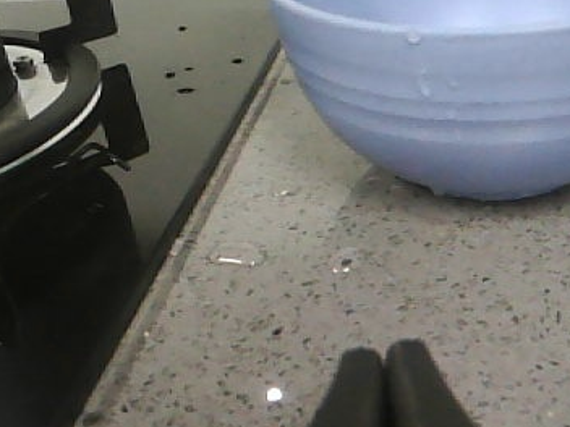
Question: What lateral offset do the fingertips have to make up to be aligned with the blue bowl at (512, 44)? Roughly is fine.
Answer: 3 centimetres to the right.

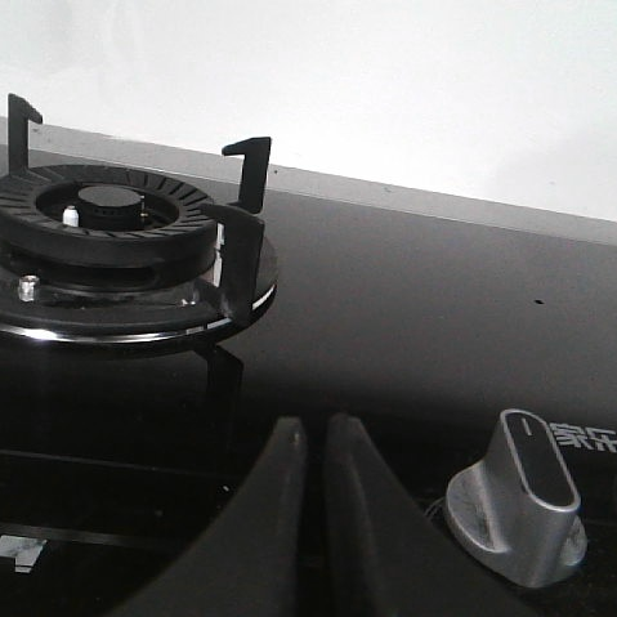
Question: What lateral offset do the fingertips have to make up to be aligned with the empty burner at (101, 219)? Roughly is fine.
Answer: 10 centimetres to the left.

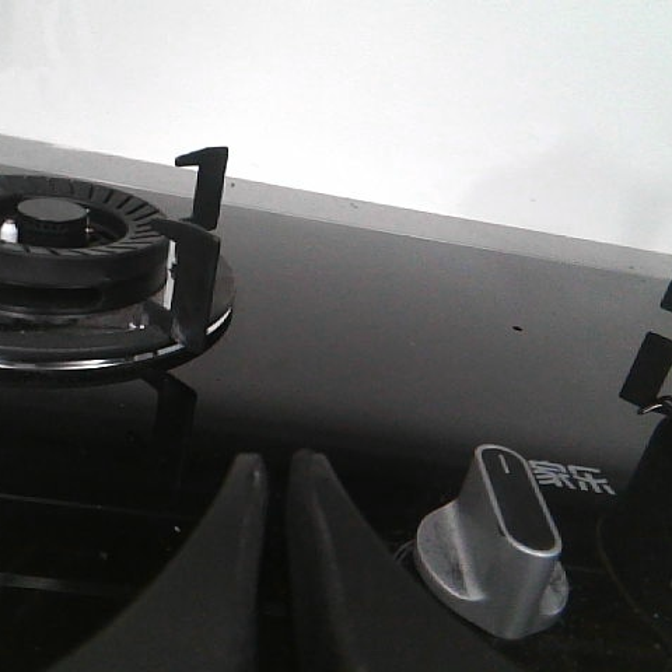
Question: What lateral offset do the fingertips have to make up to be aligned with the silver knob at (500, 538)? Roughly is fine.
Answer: 6 centimetres to the right.

